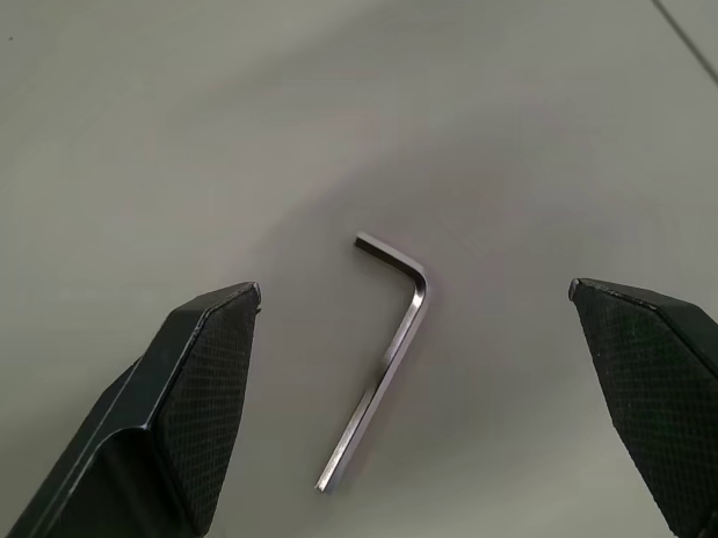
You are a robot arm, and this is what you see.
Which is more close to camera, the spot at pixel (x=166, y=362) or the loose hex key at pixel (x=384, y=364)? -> the spot at pixel (x=166, y=362)
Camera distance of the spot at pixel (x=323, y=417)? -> about 13.0cm
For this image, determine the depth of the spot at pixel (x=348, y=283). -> about 14.2cm
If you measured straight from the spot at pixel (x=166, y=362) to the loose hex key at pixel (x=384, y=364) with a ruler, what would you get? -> about 8.1cm
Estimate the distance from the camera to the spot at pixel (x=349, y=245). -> about 14.5cm
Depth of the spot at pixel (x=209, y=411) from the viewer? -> about 7.1cm
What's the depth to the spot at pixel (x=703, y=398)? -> about 6.3cm
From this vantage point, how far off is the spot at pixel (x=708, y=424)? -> about 6.3cm
